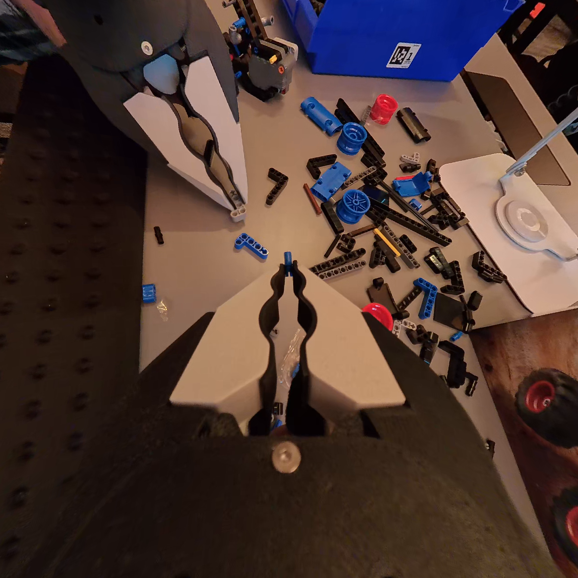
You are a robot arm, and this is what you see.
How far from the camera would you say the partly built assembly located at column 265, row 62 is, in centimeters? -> 26.9
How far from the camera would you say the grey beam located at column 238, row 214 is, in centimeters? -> 22.8
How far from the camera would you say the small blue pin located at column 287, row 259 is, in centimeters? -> 14.6
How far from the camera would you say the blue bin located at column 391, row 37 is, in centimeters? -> 32.1
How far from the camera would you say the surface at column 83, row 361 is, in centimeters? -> 15.6
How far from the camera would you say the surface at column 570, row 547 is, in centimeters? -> 18.0
